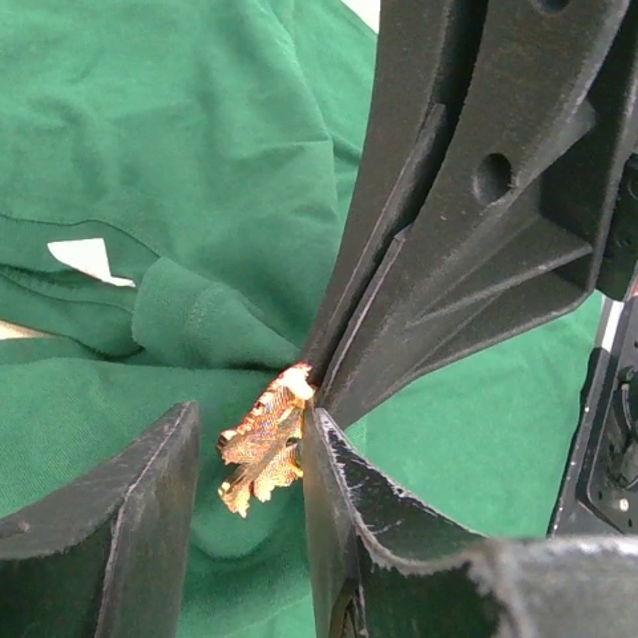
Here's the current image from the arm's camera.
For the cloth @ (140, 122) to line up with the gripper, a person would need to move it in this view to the right.
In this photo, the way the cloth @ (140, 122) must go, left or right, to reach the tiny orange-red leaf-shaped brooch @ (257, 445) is right.
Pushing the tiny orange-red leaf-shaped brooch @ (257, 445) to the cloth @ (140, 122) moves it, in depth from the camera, farther
